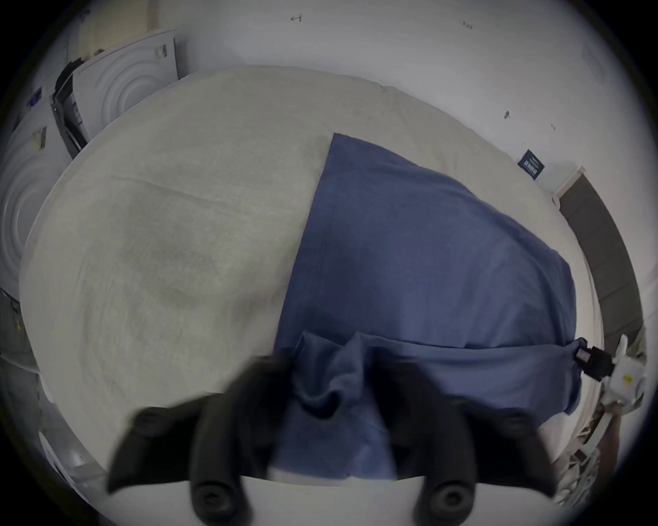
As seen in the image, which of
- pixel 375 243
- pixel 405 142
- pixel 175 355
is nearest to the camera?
pixel 175 355

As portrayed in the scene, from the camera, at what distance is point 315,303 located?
0.445 ft

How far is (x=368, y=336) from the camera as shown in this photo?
5.42 inches

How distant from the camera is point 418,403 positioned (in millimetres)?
61

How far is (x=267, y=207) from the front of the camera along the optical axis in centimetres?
16.0

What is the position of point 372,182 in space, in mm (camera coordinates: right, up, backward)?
(46, 86, -193)

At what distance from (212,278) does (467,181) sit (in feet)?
1.240

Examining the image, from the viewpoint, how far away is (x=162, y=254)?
0.411 ft

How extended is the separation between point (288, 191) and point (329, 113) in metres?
0.208

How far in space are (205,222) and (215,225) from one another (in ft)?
0.035

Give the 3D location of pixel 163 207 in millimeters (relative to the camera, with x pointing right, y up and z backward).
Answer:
(-164, 56, -142)

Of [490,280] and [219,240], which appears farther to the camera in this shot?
[490,280]

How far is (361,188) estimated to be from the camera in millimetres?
187

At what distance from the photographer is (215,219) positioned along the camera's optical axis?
0.147 meters

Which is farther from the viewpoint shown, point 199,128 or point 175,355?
point 199,128

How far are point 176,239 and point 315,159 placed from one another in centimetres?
16.3

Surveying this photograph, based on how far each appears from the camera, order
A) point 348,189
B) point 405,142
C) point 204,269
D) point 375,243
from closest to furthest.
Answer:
point 204,269
point 375,243
point 348,189
point 405,142

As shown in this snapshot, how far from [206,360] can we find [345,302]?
0.109 m

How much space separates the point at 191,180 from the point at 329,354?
0.694 feet

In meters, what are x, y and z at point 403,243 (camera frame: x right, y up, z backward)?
(0.068, 0.019, -0.169)

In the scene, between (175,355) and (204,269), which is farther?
(204,269)

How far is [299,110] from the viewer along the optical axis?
10.05 inches

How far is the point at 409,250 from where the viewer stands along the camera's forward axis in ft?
0.559
